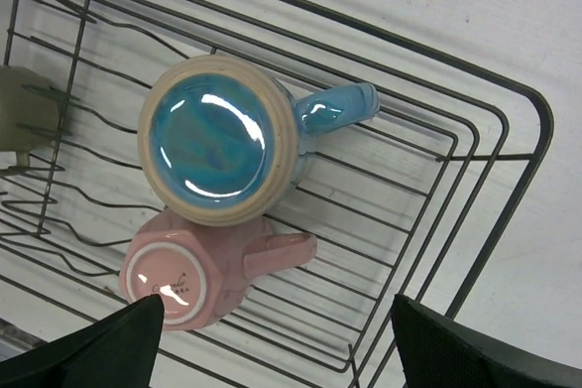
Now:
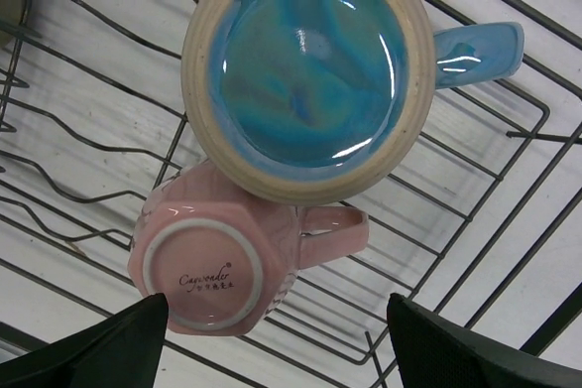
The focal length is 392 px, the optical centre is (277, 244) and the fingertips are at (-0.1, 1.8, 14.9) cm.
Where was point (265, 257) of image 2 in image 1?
[207, 267]
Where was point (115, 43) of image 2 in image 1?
[123, 131]
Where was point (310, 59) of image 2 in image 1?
[215, 129]
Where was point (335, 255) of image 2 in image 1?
[280, 267]
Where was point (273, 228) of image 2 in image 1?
[212, 246]
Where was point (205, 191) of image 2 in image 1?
[165, 223]
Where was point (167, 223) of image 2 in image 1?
[139, 247]
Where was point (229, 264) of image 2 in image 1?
[184, 274]
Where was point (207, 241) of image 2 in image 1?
[167, 258]
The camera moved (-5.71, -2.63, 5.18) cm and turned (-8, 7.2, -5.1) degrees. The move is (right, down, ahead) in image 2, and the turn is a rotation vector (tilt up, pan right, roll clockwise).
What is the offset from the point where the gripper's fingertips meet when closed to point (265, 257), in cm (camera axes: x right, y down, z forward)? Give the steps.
Same point in image 1: (207, 267)
Lens distortion: small
With the camera's turn undone = (207, 267) rotated by (8, -7.2, 5.1) degrees = (155, 203)
Disparity in x = 155 - 265 = -110 px
Pixels from centre = 155 - 277 = -122 px
Depth = (focal length × move right - pixels from centre × move ahead) / disparity = (392 × (-5.71) - (-122) × 5.18) / (-110) = (-2238.32 - (-631.96)) / (-110) = -1606.36 / (-110) = 14.6 cm
Right of the camera = (x - centre x) × depth / focal length = (265 - 277) × 14.6 / 392 = -0.4 cm
Down from the camera = (y - centre y) × depth / focal length = (257 - 244) × 14.6 / 392 = 0.5 cm
Offset = (right, down, depth) - fingertips = (-0.4, 0.5, 14.6) - (-0.1, 1.8, 14.9) = (-0.3, -1.3, -0.3) cm
Between the fingers? maybe
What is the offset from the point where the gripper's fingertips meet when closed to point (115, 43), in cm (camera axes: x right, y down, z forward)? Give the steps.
Same point in image 1: (123, 131)
Lens distortion: small
With the camera's turn undone = (123, 131) rotated by (8, -7.2, 5.1) degrees = (67, 42)
Disparity in x = 67 - 115 = -48 px
Pixels from centre = 67 - 277 = -210 px
Depth = (focal length × move right - pixels from centre × move ahead) / disparity = (392 × (-5.71) - (-210) × 5.18) / (-48) = (-2238.32 - (-1087.8)) / (-48) = -1150.52 / (-48) = 24.0 cm
Right of the camera ≈ -10.1 cm
Down from the camera ≈ -12.5 cm
Offset = (right, down, depth) - fingertips = (-10.1, -12.5, 24.0) - (-0.1, 1.8, 14.9) = (-10.0, -14.3, 9.1) cm
Between the fingers? no
